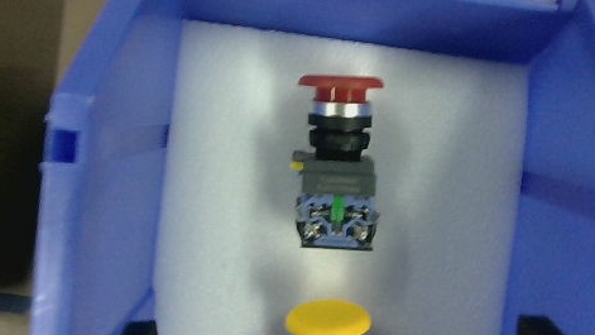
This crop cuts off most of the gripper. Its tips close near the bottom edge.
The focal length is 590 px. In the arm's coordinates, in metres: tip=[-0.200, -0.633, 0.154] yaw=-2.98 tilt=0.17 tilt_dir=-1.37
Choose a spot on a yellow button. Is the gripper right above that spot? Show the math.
Yellow button: at (326, 324)
Where the gripper would land: (318, 253)
Offset right in the image ≈ 0.003 m
Offset up in the image ≈ -0.028 m
Image right, in the arm's axes = (cos(yaw), sin(yaw)) = (cos(-2.98), sin(-2.98)) = (-0.987, -0.161)
Image up, in the arm's axes = (-sin(yaw), cos(yaw)) = (0.161, -0.987)
Move = offset right × image right + offset up × image up = 0.003 × (-0.987, -0.161) + (-0.028) × (0.161, -0.987) = (-0.007, 0.027) m
New position = tip + move = (-0.200, -0.633) + (-0.007, 0.027) = (-0.207, -0.606) m
Distance to move = √((-0.007)² + 0.027²) = 0.028 m
Lined up (within 0.02 m)? 0.028 ≥ 0.02, so no
